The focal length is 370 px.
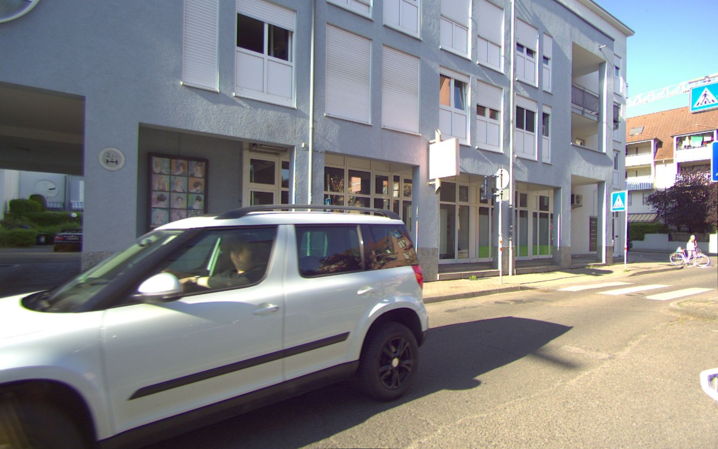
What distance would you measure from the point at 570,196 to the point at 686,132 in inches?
1311

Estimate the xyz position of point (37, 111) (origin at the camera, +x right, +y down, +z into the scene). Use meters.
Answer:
(-7.10, -2.43, 8.06)

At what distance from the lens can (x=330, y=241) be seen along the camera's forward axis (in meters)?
3.12

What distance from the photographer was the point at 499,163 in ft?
43.2

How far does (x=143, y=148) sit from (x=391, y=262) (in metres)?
7.53

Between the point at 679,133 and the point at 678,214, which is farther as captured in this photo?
the point at 679,133

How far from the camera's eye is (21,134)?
9.73 metres

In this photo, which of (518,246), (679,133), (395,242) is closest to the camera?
(395,242)

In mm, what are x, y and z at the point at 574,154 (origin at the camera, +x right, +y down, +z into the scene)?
(9413, -3104, 16294)

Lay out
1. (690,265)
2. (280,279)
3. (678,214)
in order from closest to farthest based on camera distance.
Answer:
(280,279)
(690,265)
(678,214)

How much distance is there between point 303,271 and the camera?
319cm

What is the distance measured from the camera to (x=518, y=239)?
16512 millimetres

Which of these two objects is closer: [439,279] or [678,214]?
[439,279]

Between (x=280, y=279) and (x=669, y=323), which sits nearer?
(x=280, y=279)

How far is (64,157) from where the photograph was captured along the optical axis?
42.9 feet

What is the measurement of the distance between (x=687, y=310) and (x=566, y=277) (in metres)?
6.43

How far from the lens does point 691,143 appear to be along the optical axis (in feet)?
125

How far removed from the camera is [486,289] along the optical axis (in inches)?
388

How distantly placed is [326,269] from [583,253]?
69.8 feet

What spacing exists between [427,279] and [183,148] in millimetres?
7617

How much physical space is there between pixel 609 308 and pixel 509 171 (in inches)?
266

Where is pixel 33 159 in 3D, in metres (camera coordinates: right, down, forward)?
(-11.95, -2.38, 13.39)

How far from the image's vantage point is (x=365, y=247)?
3356mm
